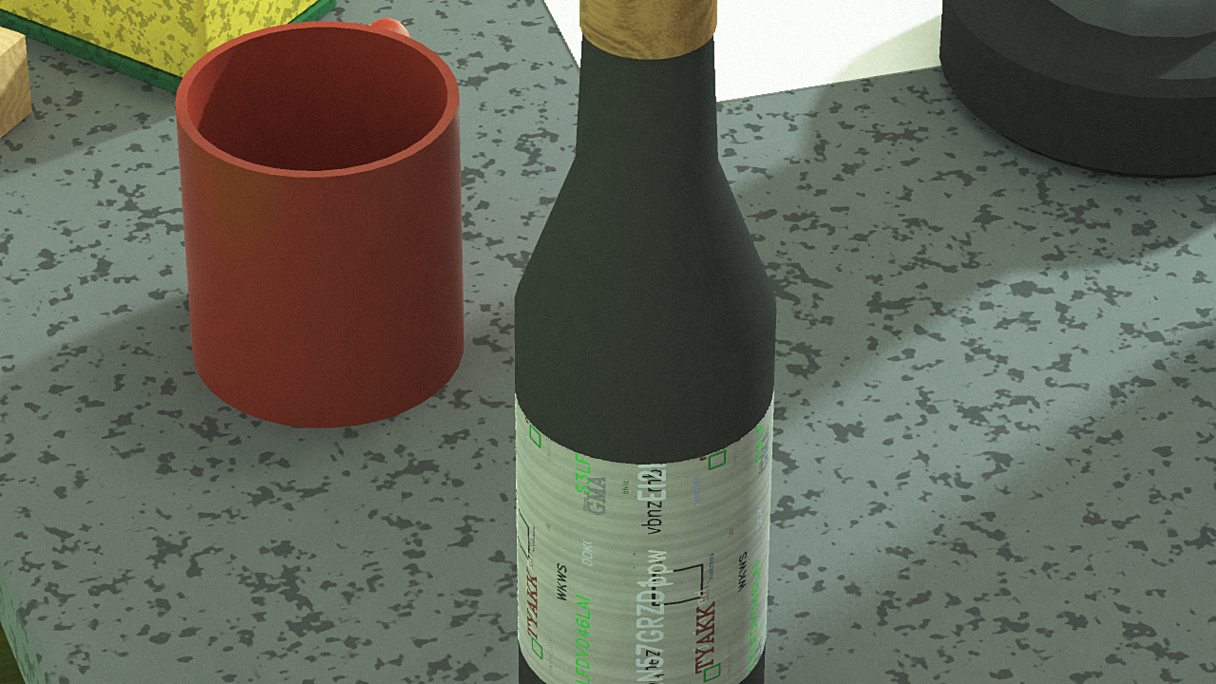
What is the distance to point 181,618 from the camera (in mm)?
1088

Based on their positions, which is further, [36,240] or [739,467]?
[36,240]

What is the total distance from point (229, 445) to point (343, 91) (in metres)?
0.105

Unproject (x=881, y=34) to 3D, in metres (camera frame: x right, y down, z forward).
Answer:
(0.085, -0.095, 1.312)

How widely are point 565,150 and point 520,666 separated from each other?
0.897 ft

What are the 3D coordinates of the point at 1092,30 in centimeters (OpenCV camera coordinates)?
(14.3, -9.2, 124.9)

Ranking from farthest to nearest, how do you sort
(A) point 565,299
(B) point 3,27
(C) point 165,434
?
(B) point 3,27 > (C) point 165,434 > (A) point 565,299

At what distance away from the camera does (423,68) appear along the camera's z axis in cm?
115.3

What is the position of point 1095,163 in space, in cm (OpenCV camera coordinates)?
(14.4, -5.2, 124.5)

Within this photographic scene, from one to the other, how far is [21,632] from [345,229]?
13.5 centimetres

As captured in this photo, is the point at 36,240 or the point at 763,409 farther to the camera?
the point at 36,240

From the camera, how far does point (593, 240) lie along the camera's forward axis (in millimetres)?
935

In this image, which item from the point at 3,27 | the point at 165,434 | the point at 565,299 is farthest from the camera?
the point at 3,27

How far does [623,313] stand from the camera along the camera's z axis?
93.7cm

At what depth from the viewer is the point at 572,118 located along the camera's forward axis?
127.5cm

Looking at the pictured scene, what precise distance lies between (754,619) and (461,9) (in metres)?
0.371

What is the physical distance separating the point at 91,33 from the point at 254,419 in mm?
188

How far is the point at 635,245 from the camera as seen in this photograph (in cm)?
93.2

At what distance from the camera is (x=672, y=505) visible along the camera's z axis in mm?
963

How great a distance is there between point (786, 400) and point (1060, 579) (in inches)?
4.05

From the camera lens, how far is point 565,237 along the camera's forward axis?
94.1cm

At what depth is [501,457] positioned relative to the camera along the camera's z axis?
1142 mm

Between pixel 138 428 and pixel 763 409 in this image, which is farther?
pixel 138 428
